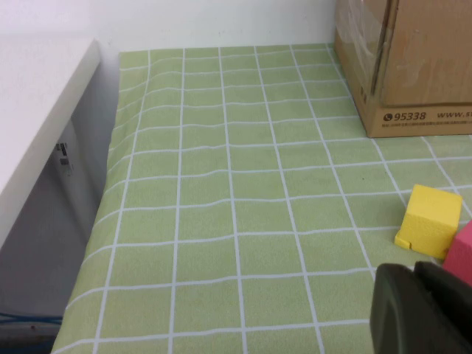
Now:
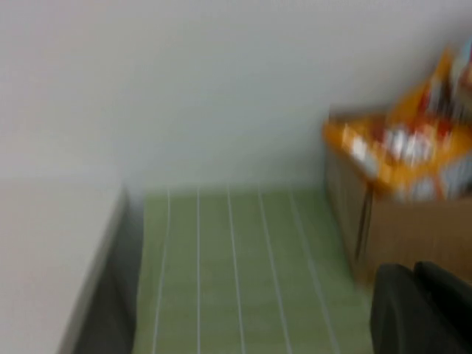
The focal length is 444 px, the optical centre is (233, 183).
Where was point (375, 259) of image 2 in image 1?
[397, 88]
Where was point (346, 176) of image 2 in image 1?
out of view
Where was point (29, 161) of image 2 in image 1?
out of view
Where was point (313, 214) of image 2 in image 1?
[318, 72]
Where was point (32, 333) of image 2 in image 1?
out of view
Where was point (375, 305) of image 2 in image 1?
on the gripper
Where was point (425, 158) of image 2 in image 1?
out of view
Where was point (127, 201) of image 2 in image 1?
[100, 62]
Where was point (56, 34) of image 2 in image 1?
out of view
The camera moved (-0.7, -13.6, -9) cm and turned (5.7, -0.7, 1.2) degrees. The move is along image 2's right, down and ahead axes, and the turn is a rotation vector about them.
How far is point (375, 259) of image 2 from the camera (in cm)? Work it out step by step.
In image 1: (397, 88)
Lens distortion: small
Without the rotation = (397, 88) rotated by (-5.7, 0.7, -1.2) degrees = (399, 130)
Shift in y = 130 - 259 = -129 px
Pixels from centre = 130 - 183 = -53 px
Depth = (focal length * move down - pixels from centre * move ahead) / shift = (444 * (-13.6) - (-53) * (-9)) / (-129) = (-6038.4 - 477) / (-129) = -6515.4 / (-129) = 50.5 cm
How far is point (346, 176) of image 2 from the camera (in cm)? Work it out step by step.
In image 1: out of view, so can't triangulate
Depth ~ 54.6 cm
